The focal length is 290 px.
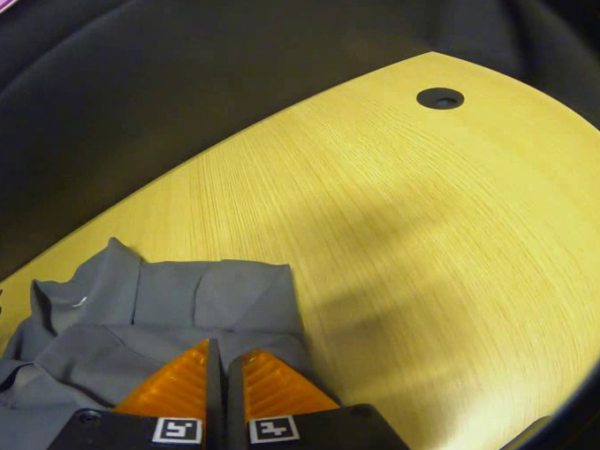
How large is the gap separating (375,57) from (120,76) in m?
0.33

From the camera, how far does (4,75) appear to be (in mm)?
124

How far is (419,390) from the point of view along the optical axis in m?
0.12

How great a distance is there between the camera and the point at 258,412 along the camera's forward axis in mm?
79

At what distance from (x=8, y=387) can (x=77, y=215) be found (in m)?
0.31

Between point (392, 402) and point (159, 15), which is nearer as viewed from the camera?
point (392, 402)

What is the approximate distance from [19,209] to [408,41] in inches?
25.40

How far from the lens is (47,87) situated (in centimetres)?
17.0

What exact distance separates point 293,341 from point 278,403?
64 millimetres

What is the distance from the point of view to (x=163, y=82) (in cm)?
24.1

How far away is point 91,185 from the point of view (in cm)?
30.2

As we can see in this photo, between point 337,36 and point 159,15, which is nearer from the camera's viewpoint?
point 159,15

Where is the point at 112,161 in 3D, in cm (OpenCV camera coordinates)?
(-23.0, -9.3, 29.0)

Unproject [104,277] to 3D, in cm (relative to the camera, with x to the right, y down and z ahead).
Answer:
(-18.2, 6.0, 21.9)

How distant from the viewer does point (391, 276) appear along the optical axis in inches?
6.66

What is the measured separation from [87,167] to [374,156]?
1.096 ft

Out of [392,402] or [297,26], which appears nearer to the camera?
[392,402]

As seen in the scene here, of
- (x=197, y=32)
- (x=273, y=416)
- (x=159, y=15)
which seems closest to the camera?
(x=273, y=416)

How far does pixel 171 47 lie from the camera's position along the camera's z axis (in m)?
0.21

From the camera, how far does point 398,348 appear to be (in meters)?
0.14

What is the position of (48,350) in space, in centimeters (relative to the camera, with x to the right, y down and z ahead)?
(-22.0, 14.1, 16.0)

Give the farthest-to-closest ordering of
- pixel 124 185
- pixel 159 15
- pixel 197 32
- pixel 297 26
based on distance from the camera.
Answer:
pixel 124 185 > pixel 297 26 > pixel 197 32 > pixel 159 15

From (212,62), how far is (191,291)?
26.2 cm
